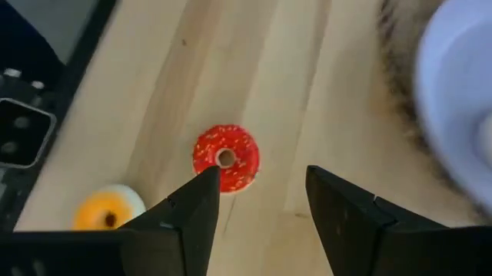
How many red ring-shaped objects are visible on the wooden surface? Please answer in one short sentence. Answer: There is one red ring-shaped object on the wooden surface.
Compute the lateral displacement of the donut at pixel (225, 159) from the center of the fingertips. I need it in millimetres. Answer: 24 mm left
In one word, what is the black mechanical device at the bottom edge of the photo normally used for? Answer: Grasping
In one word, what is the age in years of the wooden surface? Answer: Unknown
